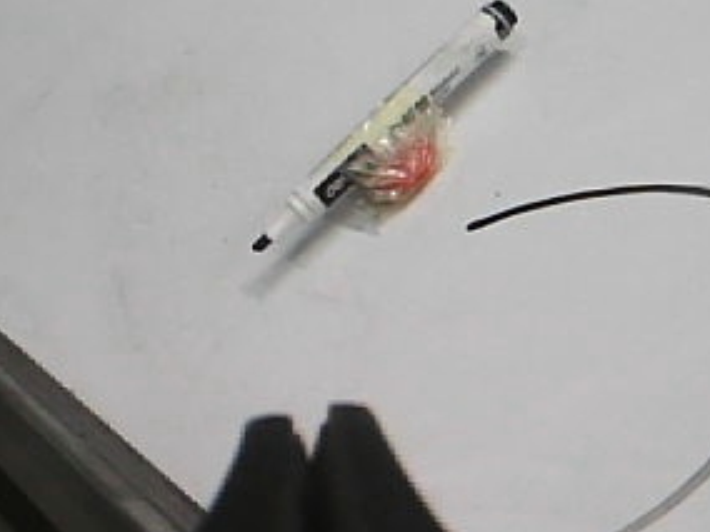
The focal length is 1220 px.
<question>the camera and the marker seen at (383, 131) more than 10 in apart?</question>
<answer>Yep</answer>
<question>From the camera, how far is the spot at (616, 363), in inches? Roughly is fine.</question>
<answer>15 in</answer>
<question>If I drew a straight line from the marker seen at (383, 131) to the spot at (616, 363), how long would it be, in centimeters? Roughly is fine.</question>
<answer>13 cm</answer>
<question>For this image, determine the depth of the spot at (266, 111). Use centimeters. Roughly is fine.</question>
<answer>54 cm</answer>
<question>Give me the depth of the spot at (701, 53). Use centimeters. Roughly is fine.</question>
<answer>44 cm</answer>
